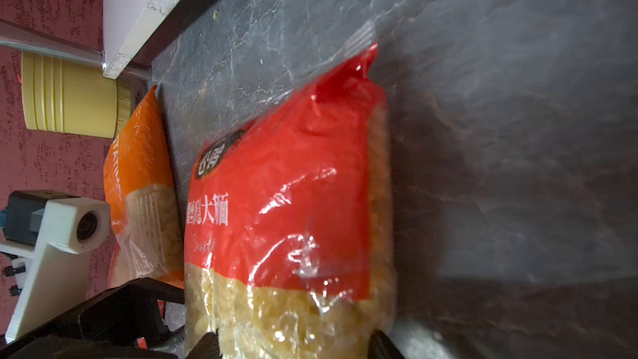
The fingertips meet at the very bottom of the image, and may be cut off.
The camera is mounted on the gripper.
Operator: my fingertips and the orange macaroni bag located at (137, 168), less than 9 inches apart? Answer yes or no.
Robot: no
